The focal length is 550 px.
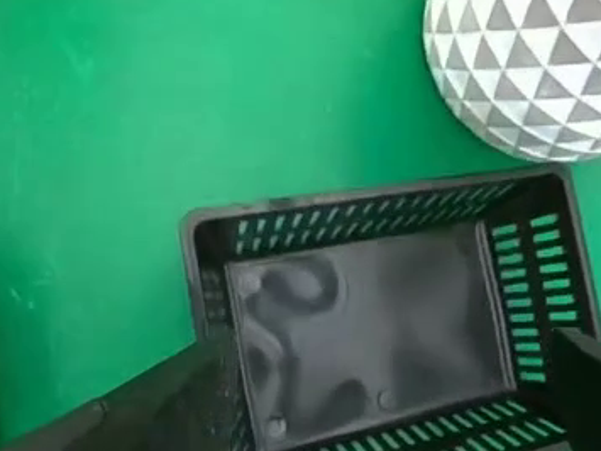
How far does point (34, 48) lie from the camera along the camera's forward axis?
0.240 m

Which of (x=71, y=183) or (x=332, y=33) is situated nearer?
(x=71, y=183)

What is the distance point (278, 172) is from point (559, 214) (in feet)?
0.401

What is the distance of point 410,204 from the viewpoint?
8.54 inches

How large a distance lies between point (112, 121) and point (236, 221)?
8.6cm

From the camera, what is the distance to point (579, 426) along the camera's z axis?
8.8 cm

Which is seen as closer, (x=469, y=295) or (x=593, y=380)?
(x=593, y=380)

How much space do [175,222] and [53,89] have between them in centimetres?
7.5

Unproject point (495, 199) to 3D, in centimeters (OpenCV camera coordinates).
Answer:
(8.5, -1.1, 23.5)

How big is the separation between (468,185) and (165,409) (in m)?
0.166

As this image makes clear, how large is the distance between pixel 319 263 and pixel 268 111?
7.4cm

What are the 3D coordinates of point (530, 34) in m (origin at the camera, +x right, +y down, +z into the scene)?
(0.084, -0.069, 0.197)

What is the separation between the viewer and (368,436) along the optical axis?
229 millimetres

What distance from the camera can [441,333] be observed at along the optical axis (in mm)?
248

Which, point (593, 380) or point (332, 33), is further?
point (332, 33)

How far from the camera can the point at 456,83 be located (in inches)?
9.85

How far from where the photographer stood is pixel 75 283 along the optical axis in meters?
0.227

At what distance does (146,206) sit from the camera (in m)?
0.237

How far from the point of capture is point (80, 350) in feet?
0.730

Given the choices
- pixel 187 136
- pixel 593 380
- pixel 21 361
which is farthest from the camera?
pixel 187 136

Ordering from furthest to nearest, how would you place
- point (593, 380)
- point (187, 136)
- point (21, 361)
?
point (187, 136), point (21, 361), point (593, 380)

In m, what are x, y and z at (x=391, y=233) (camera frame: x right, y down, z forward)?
(0.042, 0.004, 0.247)

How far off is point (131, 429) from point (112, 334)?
0.561 ft
